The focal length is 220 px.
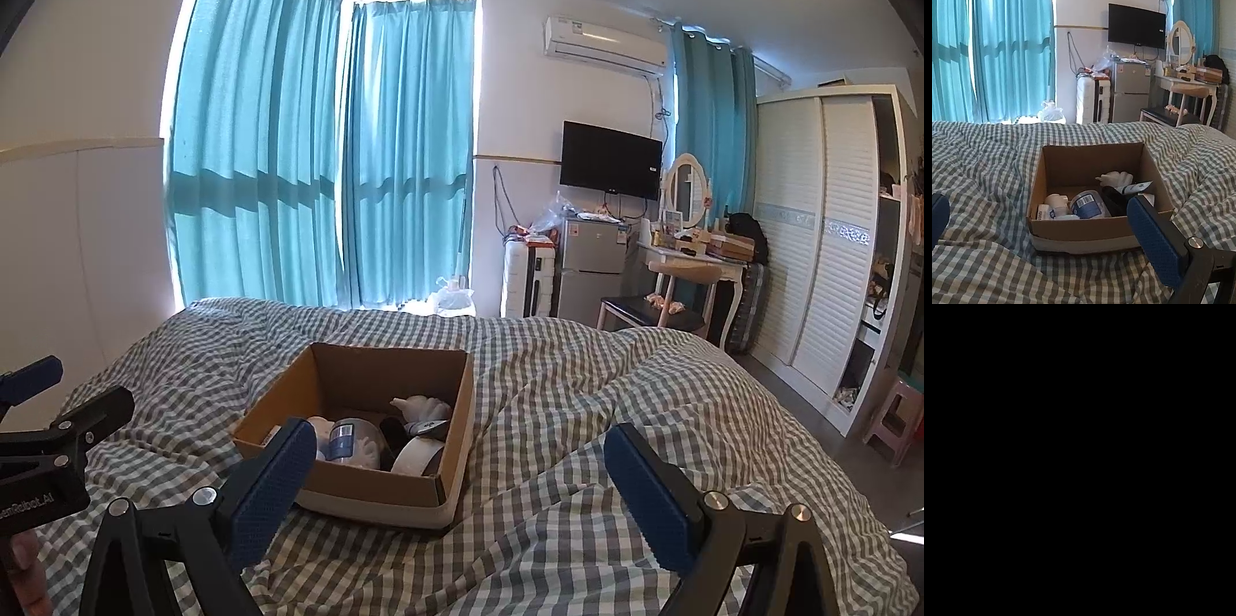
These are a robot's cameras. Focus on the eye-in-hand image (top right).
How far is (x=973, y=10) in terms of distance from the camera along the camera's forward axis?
1.731 metres

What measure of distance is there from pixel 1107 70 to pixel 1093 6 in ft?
2.391

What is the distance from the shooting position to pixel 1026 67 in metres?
2.242

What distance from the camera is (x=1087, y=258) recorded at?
13.35 inches

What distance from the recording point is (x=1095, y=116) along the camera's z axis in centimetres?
211.0

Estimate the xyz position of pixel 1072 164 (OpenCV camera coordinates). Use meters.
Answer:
(-0.023, 0.027, 0.461)

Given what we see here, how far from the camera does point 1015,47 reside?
2.094 metres

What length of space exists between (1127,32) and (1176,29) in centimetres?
68.5

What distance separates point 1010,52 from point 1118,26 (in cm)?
122.1

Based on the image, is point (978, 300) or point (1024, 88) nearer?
point (978, 300)

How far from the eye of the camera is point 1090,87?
1.967 metres

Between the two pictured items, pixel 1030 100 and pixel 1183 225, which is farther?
pixel 1030 100

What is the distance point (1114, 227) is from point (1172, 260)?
0.238 meters

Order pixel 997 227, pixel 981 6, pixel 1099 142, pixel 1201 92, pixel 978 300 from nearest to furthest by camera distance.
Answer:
pixel 978 300 → pixel 997 227 → pixel 1099 142 → pixel 1201 92 → pixel 981 6

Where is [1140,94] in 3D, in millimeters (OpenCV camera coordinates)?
(589, -561, 2129)

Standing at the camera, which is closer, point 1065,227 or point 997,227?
point 1065,227

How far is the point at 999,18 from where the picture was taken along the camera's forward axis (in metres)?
1.904

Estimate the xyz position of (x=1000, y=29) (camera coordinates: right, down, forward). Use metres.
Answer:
(-0.854, -1.320, 1.963)

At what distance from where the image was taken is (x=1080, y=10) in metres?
1.979

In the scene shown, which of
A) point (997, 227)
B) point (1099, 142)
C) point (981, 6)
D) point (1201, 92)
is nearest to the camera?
point (997, 227)

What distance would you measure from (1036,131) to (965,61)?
5.886 feet

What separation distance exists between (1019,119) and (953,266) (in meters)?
2.057

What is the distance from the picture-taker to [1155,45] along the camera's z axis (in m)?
2.243
